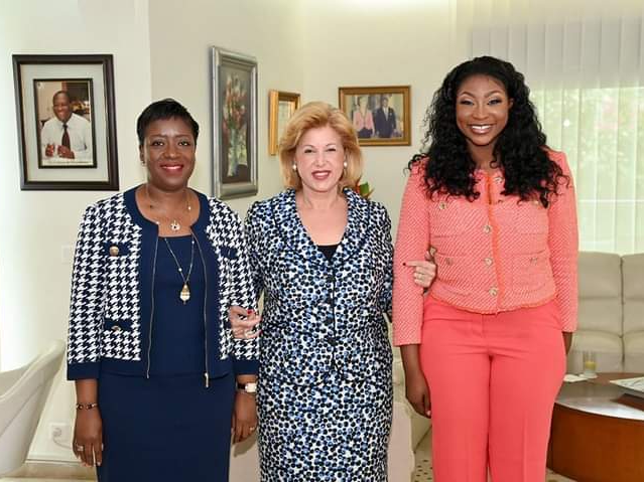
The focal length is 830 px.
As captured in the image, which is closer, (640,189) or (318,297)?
(318,297)

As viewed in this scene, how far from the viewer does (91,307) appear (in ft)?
7.15

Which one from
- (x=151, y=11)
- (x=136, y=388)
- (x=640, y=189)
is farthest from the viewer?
(x=640, y=189)

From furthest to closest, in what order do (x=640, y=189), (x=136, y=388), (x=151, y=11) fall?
(x=640, y=189) > (x=151, y=11) > (x=136, y=388)

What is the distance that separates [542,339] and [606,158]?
3.93 m

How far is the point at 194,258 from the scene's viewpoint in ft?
7.27

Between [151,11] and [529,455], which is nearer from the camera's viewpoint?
[529,455]

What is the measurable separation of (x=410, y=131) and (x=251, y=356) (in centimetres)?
404

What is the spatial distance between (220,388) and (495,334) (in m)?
0.76

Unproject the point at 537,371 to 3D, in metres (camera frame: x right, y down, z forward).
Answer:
(0.57, 0.35, 2.20)

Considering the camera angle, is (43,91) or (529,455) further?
(43,91)

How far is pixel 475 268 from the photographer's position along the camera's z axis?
225 centimetres

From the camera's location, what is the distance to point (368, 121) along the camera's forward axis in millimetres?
6155

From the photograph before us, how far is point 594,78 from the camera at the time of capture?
18.8 ft

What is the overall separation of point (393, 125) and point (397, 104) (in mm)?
157

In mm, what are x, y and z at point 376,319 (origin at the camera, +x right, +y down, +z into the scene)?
(161, 233, 2459)

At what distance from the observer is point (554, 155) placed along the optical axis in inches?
91.9

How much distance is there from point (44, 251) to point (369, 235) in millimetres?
2160

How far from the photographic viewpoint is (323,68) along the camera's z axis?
6.25 meters

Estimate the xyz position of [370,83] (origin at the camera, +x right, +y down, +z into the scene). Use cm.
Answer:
(36, -118, 617)

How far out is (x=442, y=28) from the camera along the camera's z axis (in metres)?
6.05

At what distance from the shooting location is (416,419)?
4.14m

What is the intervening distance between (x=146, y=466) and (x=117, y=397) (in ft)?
0.68
